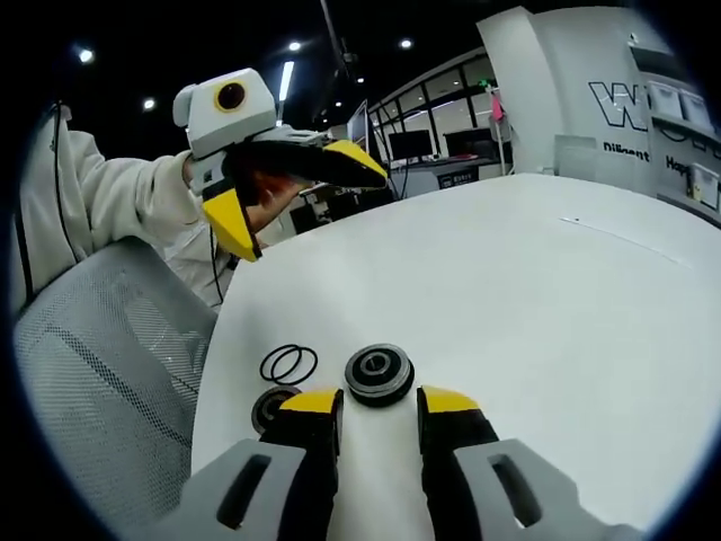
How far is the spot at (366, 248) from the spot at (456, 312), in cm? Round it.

22 cm

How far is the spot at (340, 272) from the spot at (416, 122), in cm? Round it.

471 cm

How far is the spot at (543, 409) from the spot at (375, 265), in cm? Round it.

26 cm

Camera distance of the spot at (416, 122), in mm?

3853 mm

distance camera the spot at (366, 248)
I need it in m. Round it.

0.38 m

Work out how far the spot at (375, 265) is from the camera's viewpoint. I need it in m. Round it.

0.32 m

